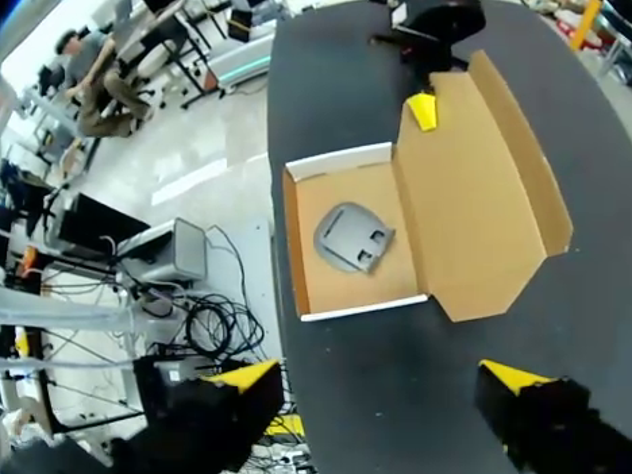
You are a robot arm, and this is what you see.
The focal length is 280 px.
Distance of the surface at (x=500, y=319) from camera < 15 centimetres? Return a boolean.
False
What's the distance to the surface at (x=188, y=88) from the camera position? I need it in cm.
About 187.8 centimetres
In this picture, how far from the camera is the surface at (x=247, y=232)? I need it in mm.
About 1185 millimetres
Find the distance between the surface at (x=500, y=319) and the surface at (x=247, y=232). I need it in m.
About 1.047 metres
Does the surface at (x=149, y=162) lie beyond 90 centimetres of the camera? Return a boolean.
True
